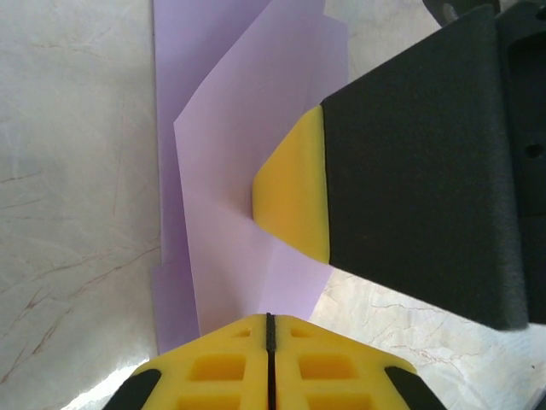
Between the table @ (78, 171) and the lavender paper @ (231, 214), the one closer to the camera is the table.
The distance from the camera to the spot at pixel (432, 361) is 22.3 cm.
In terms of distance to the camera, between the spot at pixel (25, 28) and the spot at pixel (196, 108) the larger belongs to the spot at pixel (196, 108).
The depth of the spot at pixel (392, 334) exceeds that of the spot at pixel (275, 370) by 12.6 cm.
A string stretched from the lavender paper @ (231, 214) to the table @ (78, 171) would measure 5.2 cm.
